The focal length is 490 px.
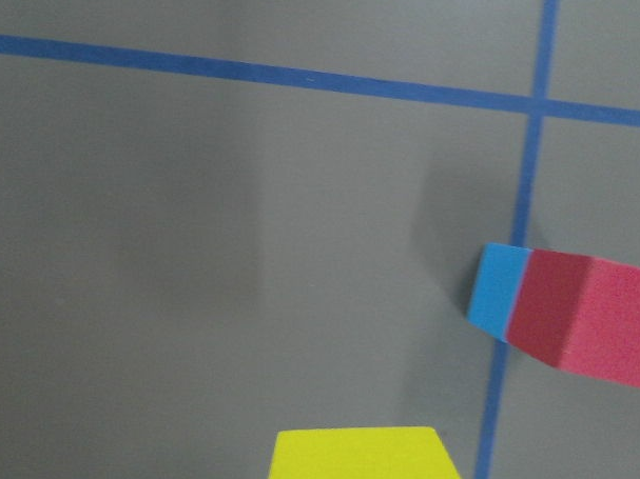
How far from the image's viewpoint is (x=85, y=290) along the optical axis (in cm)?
27.1

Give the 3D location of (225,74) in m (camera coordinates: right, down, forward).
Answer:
(-0.052, -0.091, 0.271)

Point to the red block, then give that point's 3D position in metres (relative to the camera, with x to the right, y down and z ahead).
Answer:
(599, 322), at (0.119, 0.036, 0.207)

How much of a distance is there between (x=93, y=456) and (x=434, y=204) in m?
0.245

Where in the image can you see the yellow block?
[361, 460]

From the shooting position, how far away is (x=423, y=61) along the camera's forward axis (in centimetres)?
28.2

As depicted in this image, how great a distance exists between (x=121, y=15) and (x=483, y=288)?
250mm

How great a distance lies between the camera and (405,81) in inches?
11.09

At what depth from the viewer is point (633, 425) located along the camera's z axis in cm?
31.1

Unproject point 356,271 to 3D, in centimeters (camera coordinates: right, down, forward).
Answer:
(2.2, 1.9, 28.7)

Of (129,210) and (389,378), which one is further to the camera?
(389,378)

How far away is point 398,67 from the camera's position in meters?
0.281

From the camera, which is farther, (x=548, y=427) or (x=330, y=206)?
(x=548, y=427)

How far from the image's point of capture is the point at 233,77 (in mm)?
271

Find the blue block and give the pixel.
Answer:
[501, 292]

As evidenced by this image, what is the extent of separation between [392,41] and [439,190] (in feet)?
0.291

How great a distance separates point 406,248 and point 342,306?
0.168ft

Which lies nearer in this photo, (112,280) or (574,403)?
(112,280)

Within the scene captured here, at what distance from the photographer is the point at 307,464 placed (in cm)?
13.9

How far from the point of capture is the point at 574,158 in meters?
0.295
